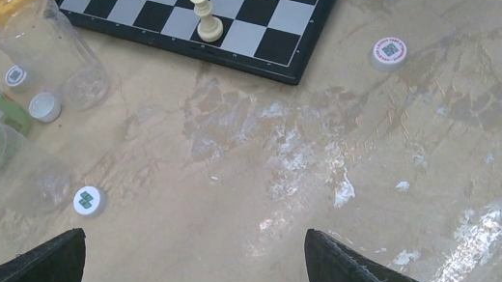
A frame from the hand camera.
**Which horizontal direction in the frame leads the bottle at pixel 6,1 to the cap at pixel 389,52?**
right

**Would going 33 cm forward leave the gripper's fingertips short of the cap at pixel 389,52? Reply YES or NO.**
NO.

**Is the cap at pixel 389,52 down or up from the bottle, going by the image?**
down

